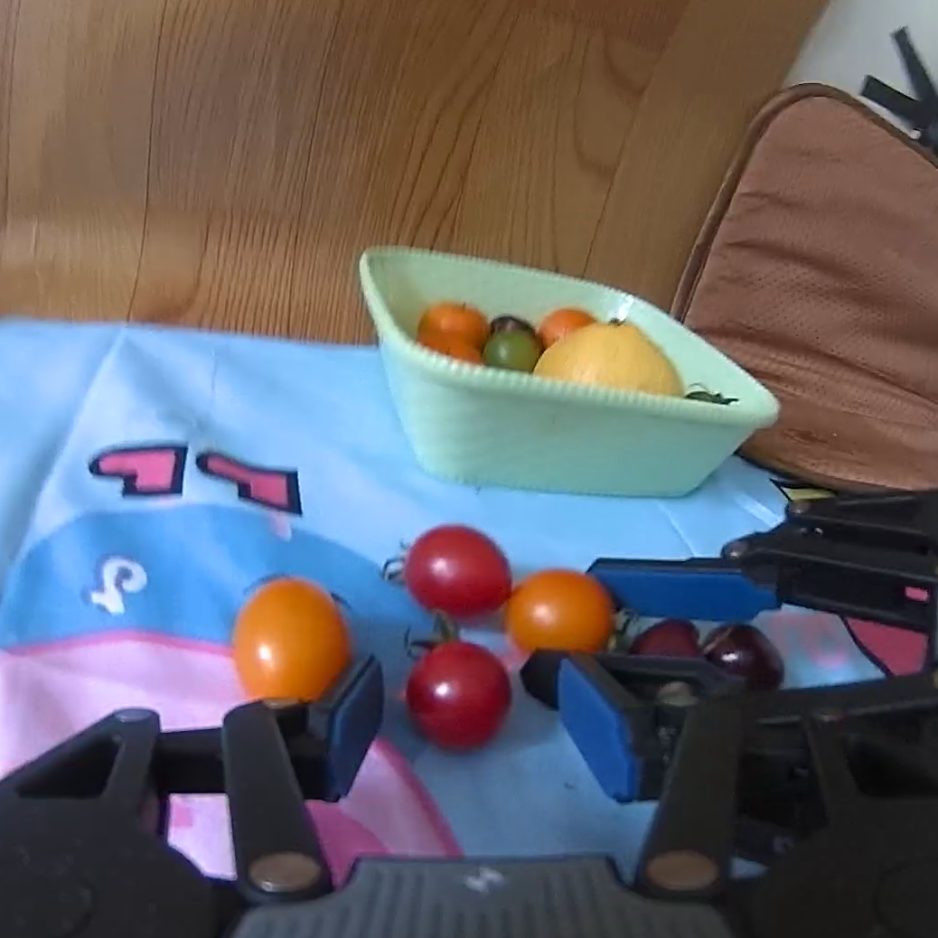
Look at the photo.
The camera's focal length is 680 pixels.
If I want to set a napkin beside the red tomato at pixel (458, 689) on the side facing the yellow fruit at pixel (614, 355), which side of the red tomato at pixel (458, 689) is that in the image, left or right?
right

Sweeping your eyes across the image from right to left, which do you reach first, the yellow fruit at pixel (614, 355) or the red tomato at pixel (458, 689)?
the yellow fruit

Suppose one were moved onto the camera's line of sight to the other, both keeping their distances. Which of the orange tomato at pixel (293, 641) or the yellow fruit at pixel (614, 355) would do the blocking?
the orange tomato

